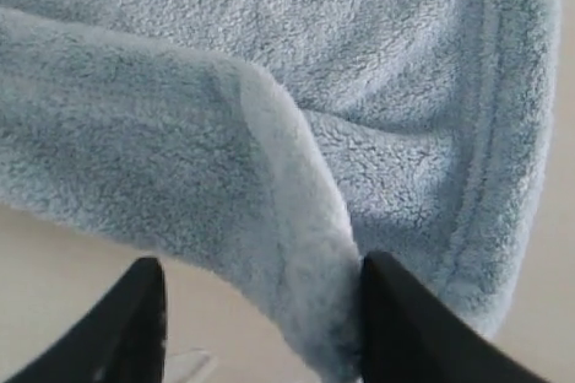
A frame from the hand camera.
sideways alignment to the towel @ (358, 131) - right 4 centimetres
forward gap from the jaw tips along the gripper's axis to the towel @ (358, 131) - 10 centimetres
